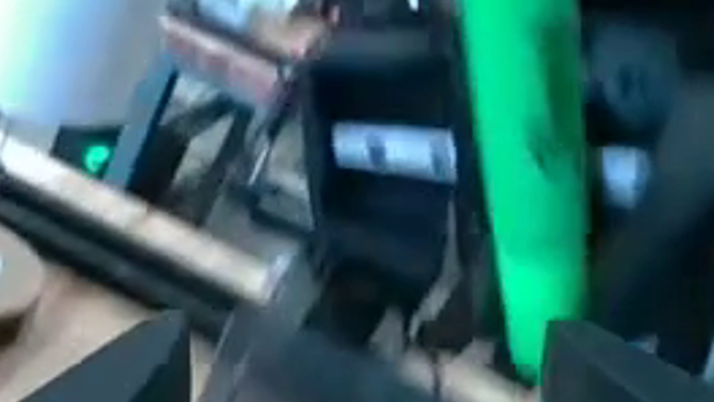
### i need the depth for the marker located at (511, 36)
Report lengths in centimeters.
roughly 14.9 cm

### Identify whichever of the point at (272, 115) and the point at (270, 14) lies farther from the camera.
the point at (270, 14)

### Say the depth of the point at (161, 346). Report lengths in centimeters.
roughly 9.1 cm

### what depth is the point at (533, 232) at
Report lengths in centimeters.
roughly 16.5 cm

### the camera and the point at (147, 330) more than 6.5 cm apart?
yes

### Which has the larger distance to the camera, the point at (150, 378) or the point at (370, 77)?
the point at (370, 77)

